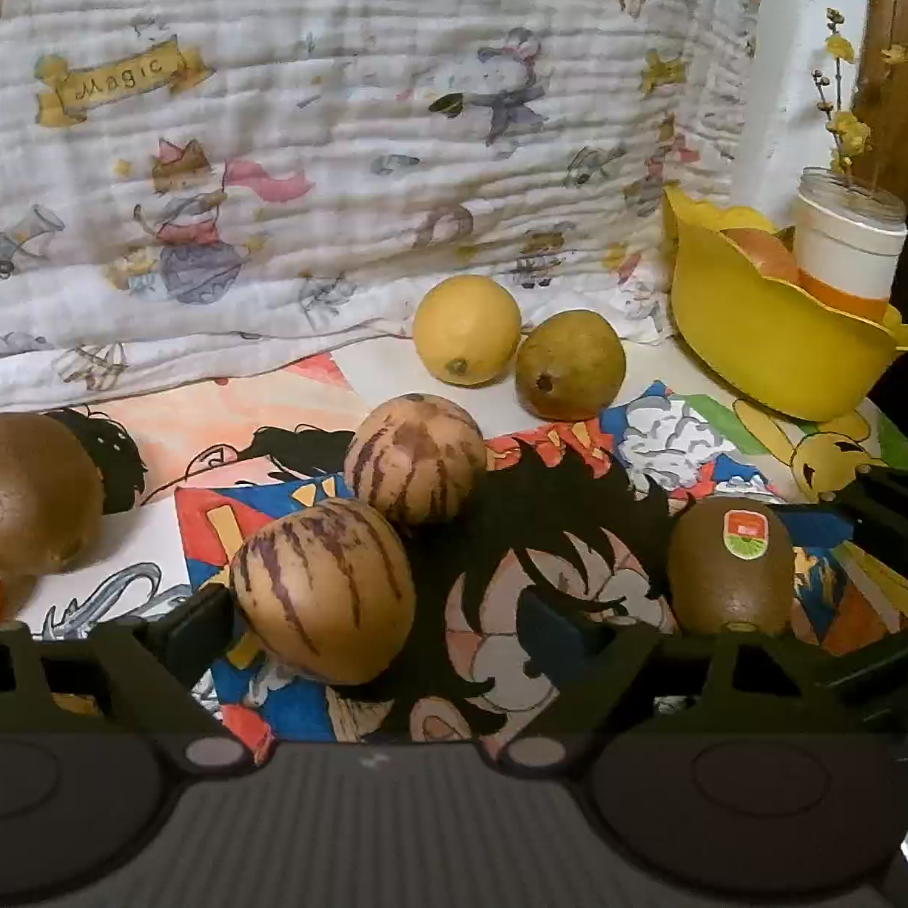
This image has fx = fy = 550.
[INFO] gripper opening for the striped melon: 48 mm
